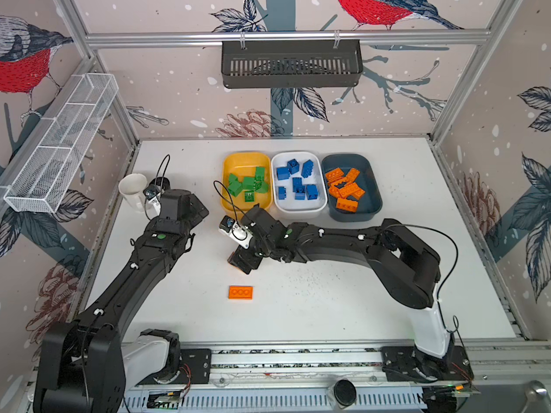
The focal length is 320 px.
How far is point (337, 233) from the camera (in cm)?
60.7
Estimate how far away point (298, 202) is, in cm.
104.2
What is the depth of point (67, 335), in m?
0.412
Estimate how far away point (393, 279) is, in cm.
49.5
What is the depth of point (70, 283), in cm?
89.1
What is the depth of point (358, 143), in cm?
128.0
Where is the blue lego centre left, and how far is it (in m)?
(283, 173), 1.117 m
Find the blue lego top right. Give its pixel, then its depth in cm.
(312, 191), 105.2 cm
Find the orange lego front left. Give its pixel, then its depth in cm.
(235, 291), 85.4 cm
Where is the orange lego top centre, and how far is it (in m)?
(349, 205), 1.017 m
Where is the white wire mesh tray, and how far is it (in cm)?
(86, 99), 91.5 cm
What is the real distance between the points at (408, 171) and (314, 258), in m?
0.663
